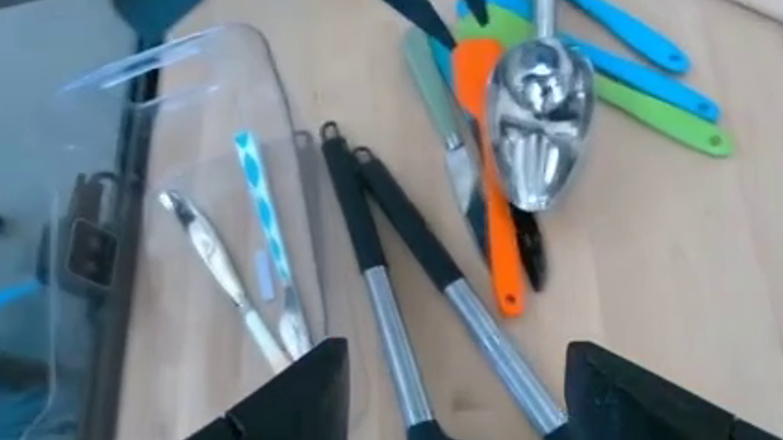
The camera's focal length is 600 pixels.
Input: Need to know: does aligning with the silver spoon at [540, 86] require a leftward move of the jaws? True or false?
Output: False.
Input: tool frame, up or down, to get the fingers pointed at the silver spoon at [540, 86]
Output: Up.
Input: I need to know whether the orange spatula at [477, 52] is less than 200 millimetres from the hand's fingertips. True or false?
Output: False.
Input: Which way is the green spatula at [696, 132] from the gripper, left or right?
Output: Right.
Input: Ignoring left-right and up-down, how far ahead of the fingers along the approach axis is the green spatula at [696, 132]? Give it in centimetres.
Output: 29.1 centimetres.
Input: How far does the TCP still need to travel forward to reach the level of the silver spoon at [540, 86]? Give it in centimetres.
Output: 30.2 centimetres.
